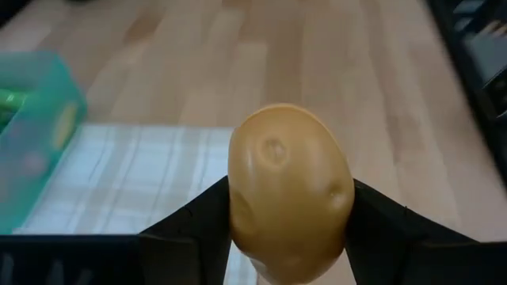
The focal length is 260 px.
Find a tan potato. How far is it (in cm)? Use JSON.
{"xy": [291, 183], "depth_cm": 7.3}
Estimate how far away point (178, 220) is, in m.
0.069
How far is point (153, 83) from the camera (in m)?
0.337
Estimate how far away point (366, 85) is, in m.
0.310
